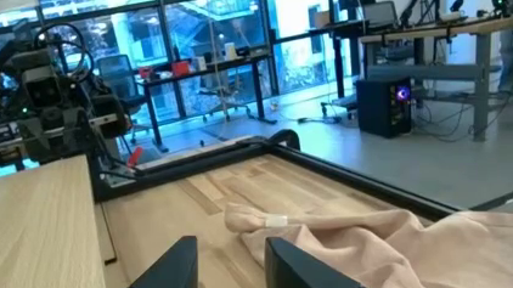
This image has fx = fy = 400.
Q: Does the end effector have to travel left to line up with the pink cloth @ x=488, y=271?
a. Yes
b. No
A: b.
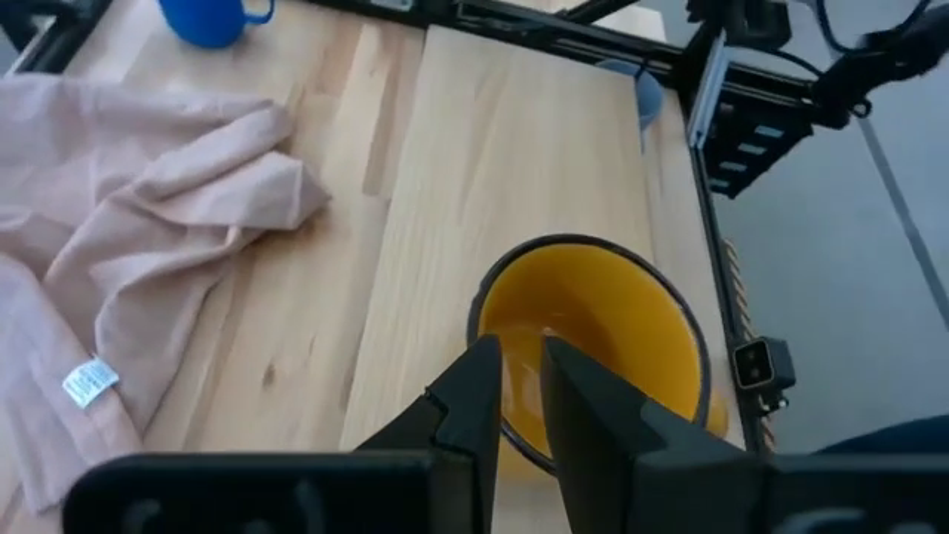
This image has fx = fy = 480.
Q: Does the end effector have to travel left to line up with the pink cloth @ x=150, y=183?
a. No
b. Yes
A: b.
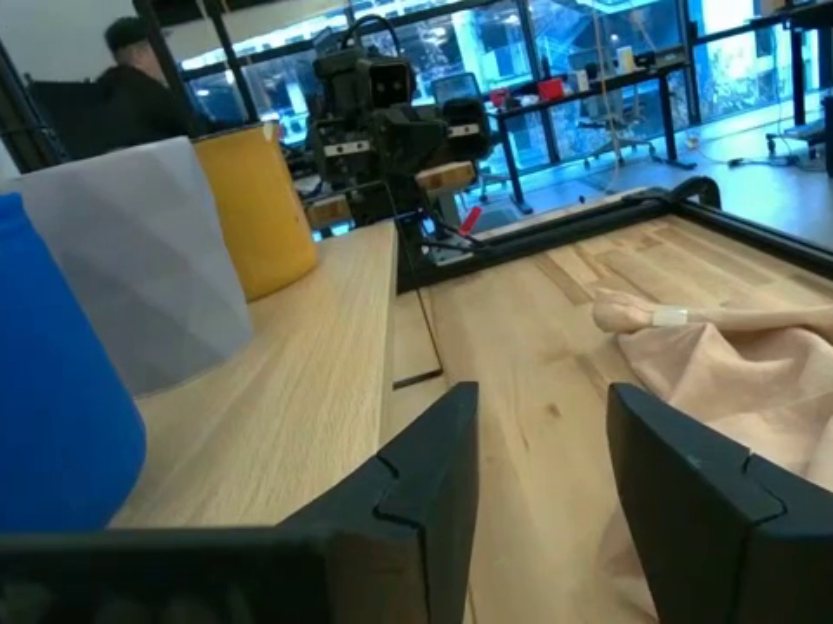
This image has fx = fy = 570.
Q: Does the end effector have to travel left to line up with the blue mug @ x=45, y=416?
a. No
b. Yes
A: b.
